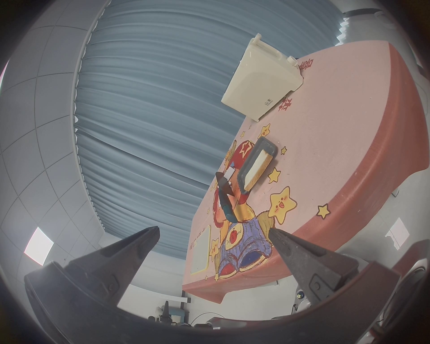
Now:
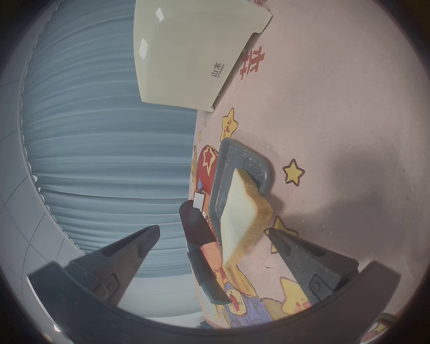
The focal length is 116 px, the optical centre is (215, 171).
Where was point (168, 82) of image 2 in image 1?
[241, 98]
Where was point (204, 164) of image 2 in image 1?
[241, 151]
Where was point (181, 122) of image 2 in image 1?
[226, 121]
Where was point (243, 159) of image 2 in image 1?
[267, 147]
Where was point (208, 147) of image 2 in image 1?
[248, 141]
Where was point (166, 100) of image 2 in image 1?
[234, 106]
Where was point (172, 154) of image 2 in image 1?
[208, 143]
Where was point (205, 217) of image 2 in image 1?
[230, 184]
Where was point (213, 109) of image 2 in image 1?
[258, 121]
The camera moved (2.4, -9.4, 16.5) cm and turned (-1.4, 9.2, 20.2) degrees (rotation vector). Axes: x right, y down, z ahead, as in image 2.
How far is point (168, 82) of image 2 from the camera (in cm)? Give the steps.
In image 1: (241, 98)
Lens distortion: too large to triangulate
Depth: about 16.2 cm
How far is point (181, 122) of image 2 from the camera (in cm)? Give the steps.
In image 1: (226, 121)
Lens distortion: small
With the camera's turn undone = (226, 121) rotated by (1.4, -9.2, -20.2) degrees = (189, 120)
Disparity in x = 189 - 181 = 8 px, too small to triangulate
Depth: about 84.5 cm
